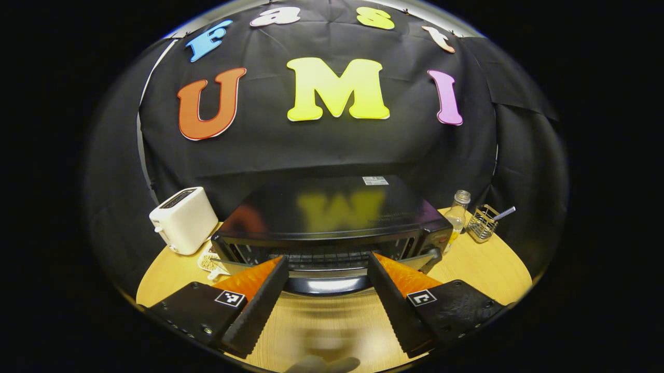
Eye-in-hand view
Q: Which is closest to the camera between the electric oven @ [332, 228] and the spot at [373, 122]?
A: The electric oven @ [332, 228].
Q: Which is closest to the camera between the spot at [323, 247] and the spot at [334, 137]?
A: The spot at [323, 247].
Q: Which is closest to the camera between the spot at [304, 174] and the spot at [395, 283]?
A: The spot at [395, 283].
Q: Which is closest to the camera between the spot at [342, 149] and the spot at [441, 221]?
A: The spot at [441, 221].
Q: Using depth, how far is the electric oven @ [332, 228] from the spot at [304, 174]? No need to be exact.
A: Around 369 millimeters.
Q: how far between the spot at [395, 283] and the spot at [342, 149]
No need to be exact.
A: Around 484 millimeters.
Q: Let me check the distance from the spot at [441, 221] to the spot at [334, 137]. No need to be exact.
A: Around 428 millimeters.
